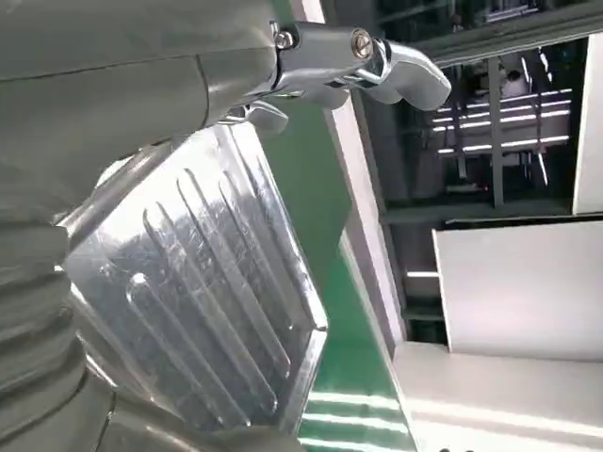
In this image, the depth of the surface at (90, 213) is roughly 198 millimeters.
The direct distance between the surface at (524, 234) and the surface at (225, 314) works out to 2335 millimeters.
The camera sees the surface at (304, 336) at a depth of 413 millimeters.
